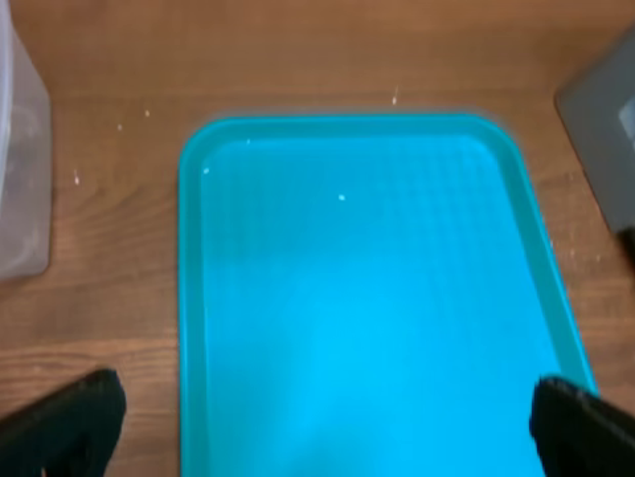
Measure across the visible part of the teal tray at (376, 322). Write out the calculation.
Actual size: about 30.1 cm
Edges: (179, 295), (564, 295)
Size in the image = 564 - 179 = 385 px
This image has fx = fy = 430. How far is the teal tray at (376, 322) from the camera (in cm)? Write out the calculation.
Distance = focal length * actual size / size in the image = 430 * 30.1 / 385 = 33.6 cm
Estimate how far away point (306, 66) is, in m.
0.415
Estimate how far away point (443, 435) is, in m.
0.307
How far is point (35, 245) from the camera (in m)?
0.287
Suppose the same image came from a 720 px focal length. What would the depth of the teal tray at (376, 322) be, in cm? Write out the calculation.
Distance = focal length * actual size / size in the image = 720 * 30.1 / 385 = 56.3 cm
